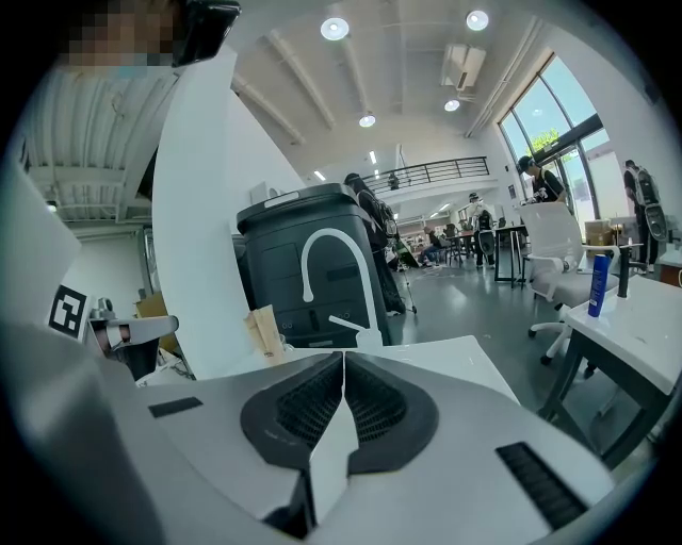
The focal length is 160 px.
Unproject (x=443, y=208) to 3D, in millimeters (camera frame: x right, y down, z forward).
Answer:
(3431, -2258, 4823)

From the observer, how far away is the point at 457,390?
0.051m

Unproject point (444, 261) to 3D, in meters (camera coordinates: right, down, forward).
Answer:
(2.670, -0.316, 3.871)

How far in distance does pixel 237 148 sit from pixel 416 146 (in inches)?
214.16

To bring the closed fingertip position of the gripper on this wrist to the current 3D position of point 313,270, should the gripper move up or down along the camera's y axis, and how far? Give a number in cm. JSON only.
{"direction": "up", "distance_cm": 6.1}

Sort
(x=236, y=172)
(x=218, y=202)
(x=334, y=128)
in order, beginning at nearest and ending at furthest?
(x=218, y=202)
(x=236, y=172)
(x=334, y=128)

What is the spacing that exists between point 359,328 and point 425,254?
4.306m

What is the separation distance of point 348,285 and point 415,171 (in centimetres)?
588.3

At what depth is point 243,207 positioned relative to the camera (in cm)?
160.1

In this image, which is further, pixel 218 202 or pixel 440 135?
pixel 440 135

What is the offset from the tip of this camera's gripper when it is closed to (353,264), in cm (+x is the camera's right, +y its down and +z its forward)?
(3.9, -8.5, 48.2)

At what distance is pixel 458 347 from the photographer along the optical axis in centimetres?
32.9

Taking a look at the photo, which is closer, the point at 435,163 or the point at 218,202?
the point at 218,202

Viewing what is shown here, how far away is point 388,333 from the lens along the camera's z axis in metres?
0.666

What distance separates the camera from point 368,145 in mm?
4603

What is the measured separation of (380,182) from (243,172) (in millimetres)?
4911

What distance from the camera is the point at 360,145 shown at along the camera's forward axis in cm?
463.0

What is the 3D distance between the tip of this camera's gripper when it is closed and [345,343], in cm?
55.6

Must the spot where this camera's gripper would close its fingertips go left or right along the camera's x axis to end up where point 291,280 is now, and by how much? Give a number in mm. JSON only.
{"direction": "left", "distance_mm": 195}

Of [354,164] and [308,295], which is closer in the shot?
[308,295]

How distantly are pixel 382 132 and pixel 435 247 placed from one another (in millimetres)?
4143

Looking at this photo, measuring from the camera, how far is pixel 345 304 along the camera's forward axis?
60.0cm

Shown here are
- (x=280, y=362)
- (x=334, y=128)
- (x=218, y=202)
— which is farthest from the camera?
(x=334, y=128)

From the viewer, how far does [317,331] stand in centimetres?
61.3

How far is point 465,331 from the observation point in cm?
116.6

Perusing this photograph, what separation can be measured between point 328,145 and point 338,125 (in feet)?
2.506

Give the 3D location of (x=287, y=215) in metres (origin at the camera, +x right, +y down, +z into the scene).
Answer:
(-0.215, -0.216, 0.563)
